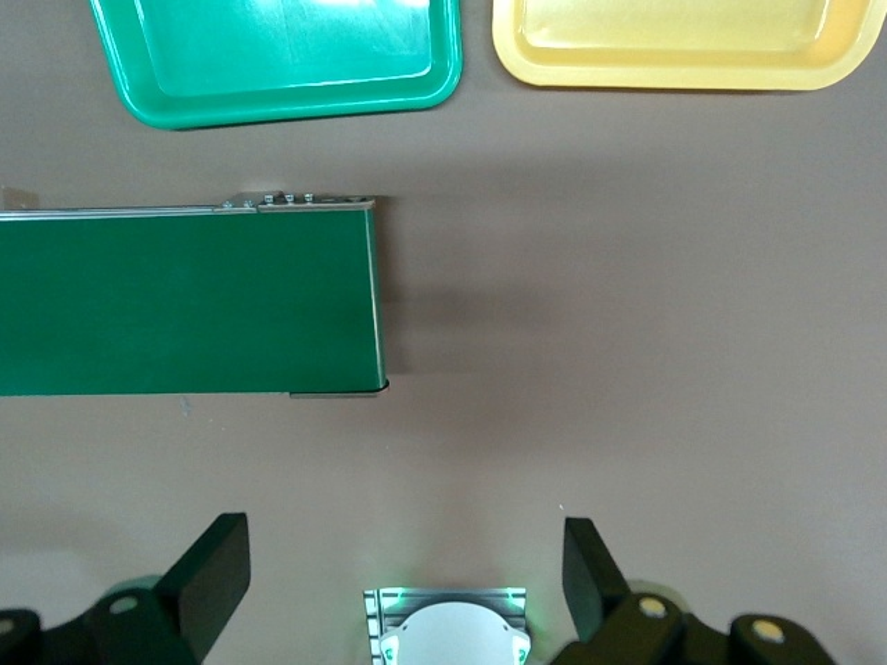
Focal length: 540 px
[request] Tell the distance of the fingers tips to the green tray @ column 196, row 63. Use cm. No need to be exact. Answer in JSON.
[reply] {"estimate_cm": 40}
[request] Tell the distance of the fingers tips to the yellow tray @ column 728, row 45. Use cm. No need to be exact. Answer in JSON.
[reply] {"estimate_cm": 41}
